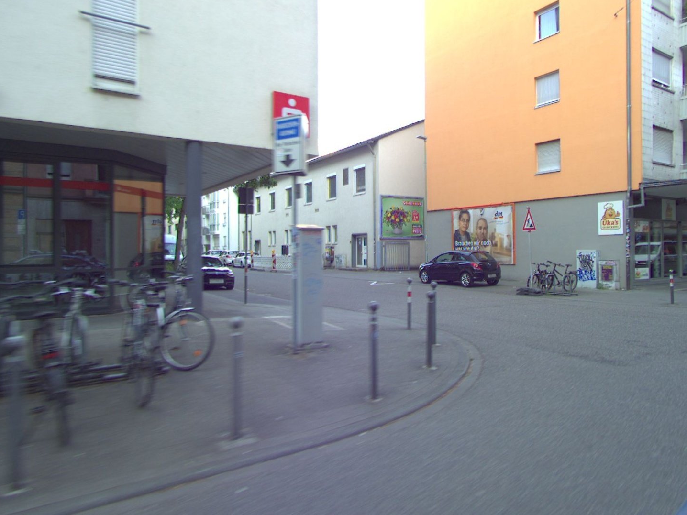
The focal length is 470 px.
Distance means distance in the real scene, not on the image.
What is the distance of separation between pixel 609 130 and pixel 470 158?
6727 mm

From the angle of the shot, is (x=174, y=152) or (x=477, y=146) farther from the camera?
(x=477, y=146)

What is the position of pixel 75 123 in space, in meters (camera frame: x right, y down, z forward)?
(-4.31, -2.08, 7.51)

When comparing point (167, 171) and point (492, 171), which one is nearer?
point (167, 171)

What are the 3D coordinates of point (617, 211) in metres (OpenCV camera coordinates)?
(10.13, -1.64, 17.66)

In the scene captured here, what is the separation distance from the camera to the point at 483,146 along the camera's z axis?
22.7 meters

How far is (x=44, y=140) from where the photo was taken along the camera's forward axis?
339 inches

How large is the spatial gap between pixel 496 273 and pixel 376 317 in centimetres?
1028

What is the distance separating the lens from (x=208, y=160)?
10716mm

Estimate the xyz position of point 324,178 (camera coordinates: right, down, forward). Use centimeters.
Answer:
(-157, -610, 3809)

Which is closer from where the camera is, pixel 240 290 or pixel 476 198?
pixel 240 290

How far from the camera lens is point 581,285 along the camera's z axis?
59.7 feet

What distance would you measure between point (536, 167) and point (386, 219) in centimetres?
1262

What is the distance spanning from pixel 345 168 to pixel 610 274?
2129cm

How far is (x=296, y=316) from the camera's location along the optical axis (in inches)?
255

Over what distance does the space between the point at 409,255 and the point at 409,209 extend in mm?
3070

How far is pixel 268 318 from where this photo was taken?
9320 millimetres

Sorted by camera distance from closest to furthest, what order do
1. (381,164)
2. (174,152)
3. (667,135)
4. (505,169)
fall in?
(174,152) < (667,135) < (505,169) < (381,164)

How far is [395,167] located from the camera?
32.2 metres

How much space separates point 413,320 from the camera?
1014 centimetres

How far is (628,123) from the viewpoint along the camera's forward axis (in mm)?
17222

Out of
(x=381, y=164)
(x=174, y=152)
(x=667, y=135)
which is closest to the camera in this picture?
(x=174, y=152)

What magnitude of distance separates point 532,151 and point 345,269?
1583 centimetres
